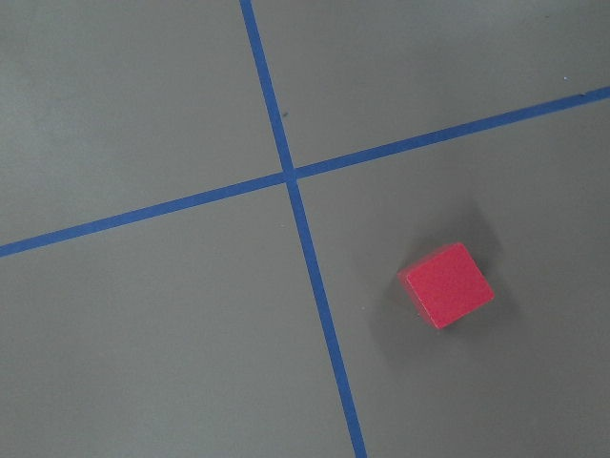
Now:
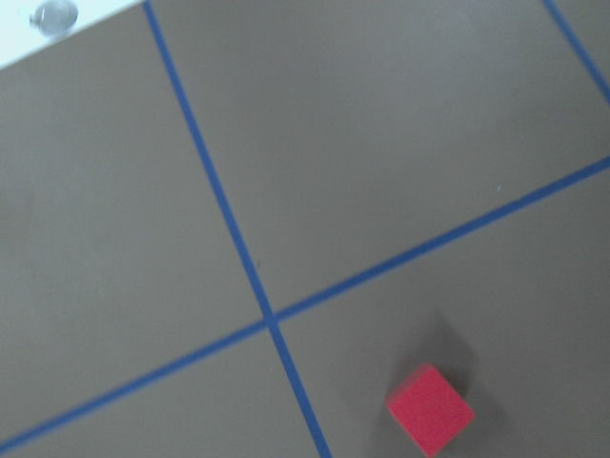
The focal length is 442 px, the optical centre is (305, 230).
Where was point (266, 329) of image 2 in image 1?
[283, 183]
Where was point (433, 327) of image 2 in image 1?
[461, 210]
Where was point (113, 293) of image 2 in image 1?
[122, 118]
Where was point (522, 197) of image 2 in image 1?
[588, 88]
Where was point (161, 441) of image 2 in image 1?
[157, 278]
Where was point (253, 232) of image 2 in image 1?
[285, 76]
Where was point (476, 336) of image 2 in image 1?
[504, 225]
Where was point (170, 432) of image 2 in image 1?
[167, 271]
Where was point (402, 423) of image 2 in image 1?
[417, 291]
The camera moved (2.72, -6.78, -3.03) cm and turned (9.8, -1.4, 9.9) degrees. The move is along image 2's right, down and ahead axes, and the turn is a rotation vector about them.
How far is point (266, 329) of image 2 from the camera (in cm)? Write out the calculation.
In image 1: (283, 183)
Lens distortion: small
Corrected for the turn = (283, 183) rotated by (-9.8, 1.4, -9.9) degrees = (293, 262)
Parallax in y = 262 − 329 = -67 px
Pixels from centre = 262 − 230 = 32 px
Depth = (focal length × move down − pixels from centre × move ahead) ÷ parallax = (442 × (-6.78) − 32 × (-3.03)) ÷ (-67) = (-2996.76 − (-96.96)) ÷ (-67) = -2899.8 ÷ (-67) = 43.3 cm
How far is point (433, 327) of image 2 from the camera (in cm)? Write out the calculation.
In image 1: (461, 210)
Lens distortion: small
Corrected for the turn = (461, 210) rotated by (-9.8, 1.4, -9.9) degrees = (474, 258)
Parallax in y = 258 − 327 = -69 px
Pixels from centre = 258 − 230 = 28 px
Depth = (focal length × move down − pixels from centre × move ahead) ÷ parallax = (442 × (-6.78) − 28 × (-3.03)) ÷ (-69) = (-2996.76 − (-84.84)) ÷ (-69) = -2911.92 ÷ (-69) = 42.2 cm
